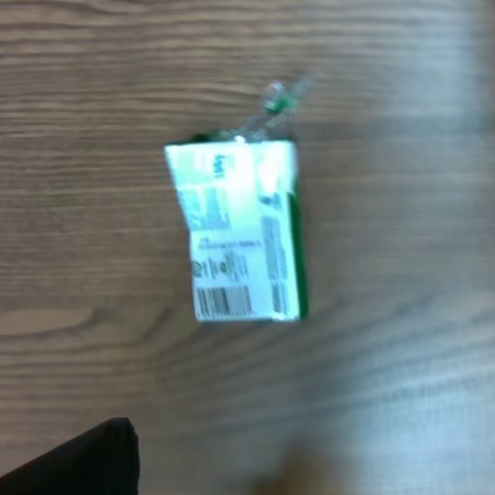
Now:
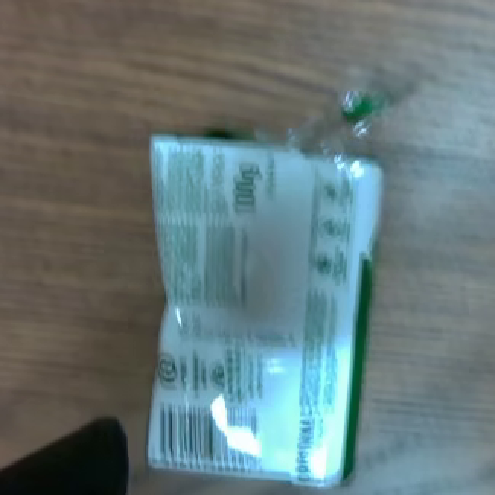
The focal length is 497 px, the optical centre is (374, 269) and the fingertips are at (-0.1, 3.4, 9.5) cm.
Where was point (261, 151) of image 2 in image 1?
[223, 144]
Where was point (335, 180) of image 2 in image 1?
[264, 155]
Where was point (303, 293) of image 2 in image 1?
[259, 217]
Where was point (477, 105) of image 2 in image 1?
[349, 90]
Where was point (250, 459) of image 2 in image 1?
[248, 310]
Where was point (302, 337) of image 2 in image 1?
[263, 241]
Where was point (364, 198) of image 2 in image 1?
[284, 161]
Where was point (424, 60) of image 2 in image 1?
[313, 68]
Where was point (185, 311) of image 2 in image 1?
[200, 236]
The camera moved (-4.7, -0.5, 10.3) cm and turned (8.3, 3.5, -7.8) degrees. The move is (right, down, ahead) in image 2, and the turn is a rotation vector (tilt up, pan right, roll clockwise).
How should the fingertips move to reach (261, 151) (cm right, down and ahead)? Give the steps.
In image 1: (223, 144)
Lens distortion: small
With the camera's turn undone = (223, 144) rotated by (-8.3, -3.5, 7.8) degrees = (208, 196)
Parallax in x = 208 − 261 = -53 px
Pixels from centre = 208 − 374 = -166 px
Depth = (focal length × move right − pixels from centre × move ahead) ÷ parallax = (497 × (-4.7) − (-166) × 10.3) ÷ (-53) = (-2335.9 − (-1709.8)) ÷ (-53) = -626.1 ÷ (-53) = 11.8 cm
Right of the camera = (x − centre x) × depth ÷ focal length = (261 − 374) × 11.8 ÷ 497 = -2.7 cm
Down from the camera = (y − centre y) × depth ÷ focal length = (151 − 269) × 11.8 ÷ 497 = -2.8 cm
From the fingertips = (right, down, depth) − fingertips = (-2.7, -2.8, 11.8) − (-0.1, 3.4, 9.5) = (-2.6, -6.2, 2.3) cm
Between the fingers? no
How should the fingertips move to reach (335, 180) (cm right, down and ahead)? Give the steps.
In image 1: (264, 155)
Lens distortion: small
With the camera's turn undone = (264, 155) rotated by (-8.3, -3.5, 7.8) degrees = (246, 212)
Parallax in x = 246 − 335 = -89 px
Pixels from centre = 246 − 374 = -128 px
Depth = (focal length × move right − pixels from centre × move ahead) ÷ parallax = (497 × (-4.7) − (-128) × 10.3) ÷ (-89) = (-2335.9 − (-1318.4)) ÷ (-89) = -1017.5 ÷ (-89) = 11.4 cm
Right of the camera = (x − centre x) × depth ÷ focal length = (335 − 374) × 11.4 ÷ 497 = -0.9 cm
Down from the camera = (y − centre y) × depth ÷ focal length = (180 − 269) × 11.4 ÷ 497 = -2.0 cm
From the fingertips = (right, down, depth) − fingertips = (-0.9, -2.0, 11.4) − (-0.1, 3.4, 9.5) = (-0.8, -5.4, 1.9) cm
Between the fingers? no
